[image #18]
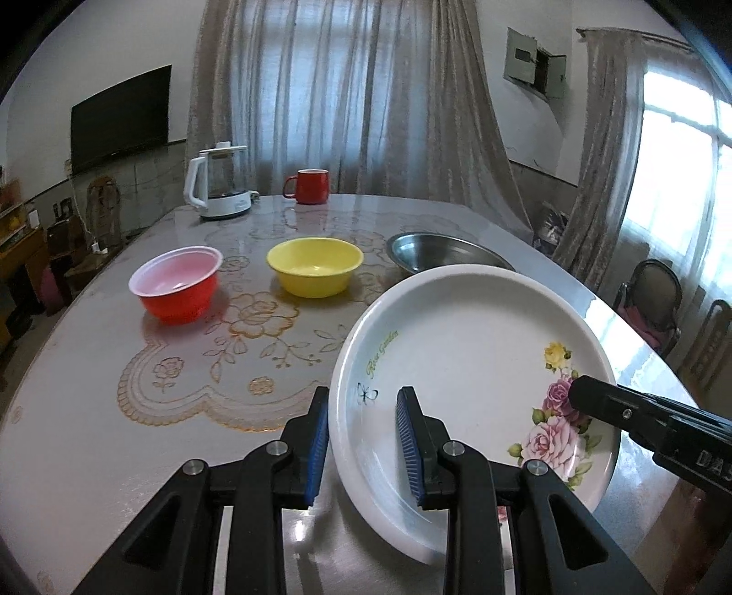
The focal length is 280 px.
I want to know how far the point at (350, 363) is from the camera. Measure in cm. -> 11.7 centimeters
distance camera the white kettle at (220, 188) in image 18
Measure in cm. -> 52.4 centimeters
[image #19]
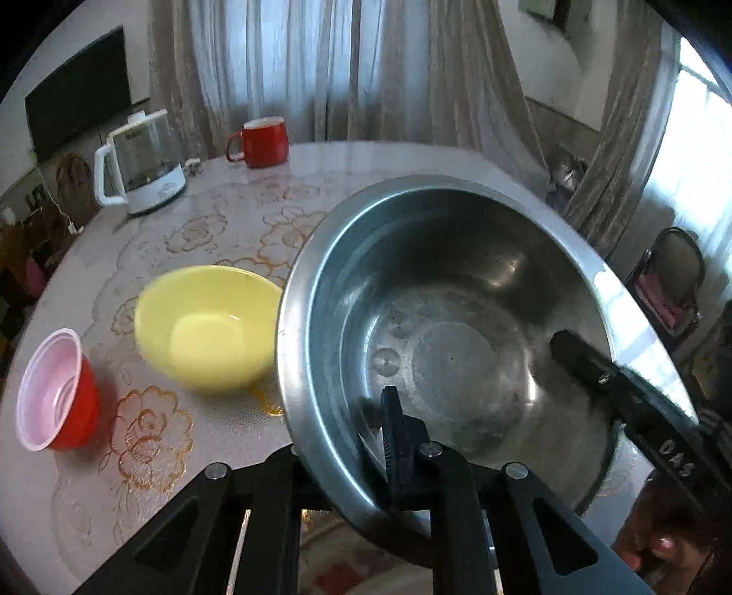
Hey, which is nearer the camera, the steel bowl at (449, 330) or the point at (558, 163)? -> the steel bowl at (449, 330)
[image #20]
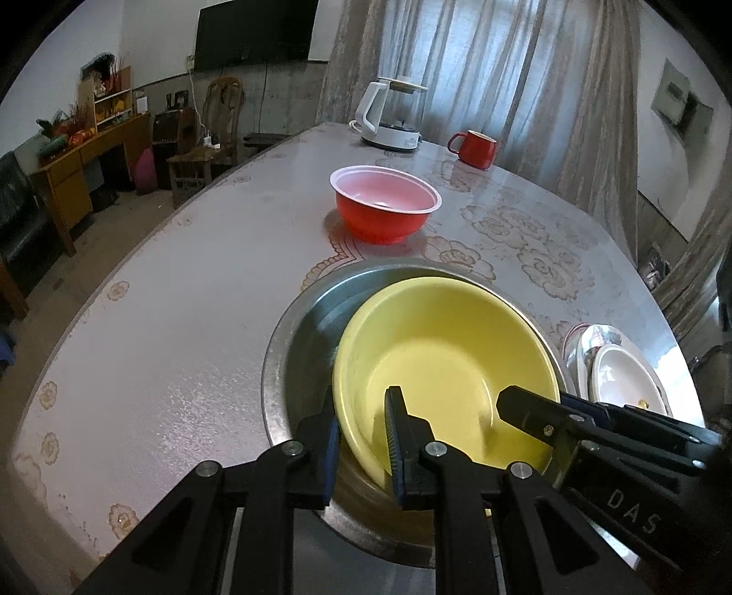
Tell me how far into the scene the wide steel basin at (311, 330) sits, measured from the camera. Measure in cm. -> 14.4 centimeters
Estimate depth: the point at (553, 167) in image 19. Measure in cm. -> 172.5 centimeters
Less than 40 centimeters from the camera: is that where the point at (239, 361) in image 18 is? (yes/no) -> yes
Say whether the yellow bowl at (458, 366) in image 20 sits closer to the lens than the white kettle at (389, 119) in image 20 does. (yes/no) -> yes
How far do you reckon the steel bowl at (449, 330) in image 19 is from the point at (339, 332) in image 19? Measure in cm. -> 6.7 centimeters
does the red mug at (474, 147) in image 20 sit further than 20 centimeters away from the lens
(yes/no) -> yes
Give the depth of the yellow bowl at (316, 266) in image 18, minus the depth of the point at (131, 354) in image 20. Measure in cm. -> 22.4 centimeters
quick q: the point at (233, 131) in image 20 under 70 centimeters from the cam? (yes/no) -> no
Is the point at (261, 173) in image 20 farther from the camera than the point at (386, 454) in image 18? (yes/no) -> yes
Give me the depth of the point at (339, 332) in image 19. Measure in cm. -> 12.2 centimeters
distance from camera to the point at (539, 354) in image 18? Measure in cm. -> 13.7 centimeters
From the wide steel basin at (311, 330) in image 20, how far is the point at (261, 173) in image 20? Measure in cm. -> 34.3 centimeters
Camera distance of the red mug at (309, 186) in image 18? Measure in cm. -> 64.2 centimeters
